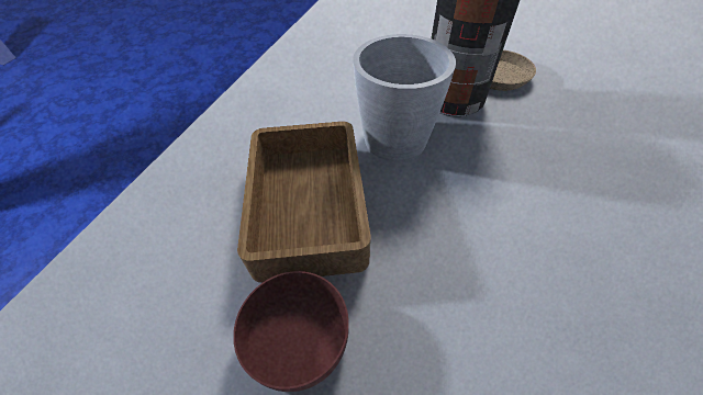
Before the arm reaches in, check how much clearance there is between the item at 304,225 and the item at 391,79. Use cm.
1.0
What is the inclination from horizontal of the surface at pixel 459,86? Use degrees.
90
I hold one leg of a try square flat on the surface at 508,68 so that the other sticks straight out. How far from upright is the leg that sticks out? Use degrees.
1
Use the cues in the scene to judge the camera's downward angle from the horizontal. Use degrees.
52
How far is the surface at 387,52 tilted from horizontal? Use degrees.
86
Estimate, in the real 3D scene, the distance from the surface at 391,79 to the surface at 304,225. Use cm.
15.7
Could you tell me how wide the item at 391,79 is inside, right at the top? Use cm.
6.9
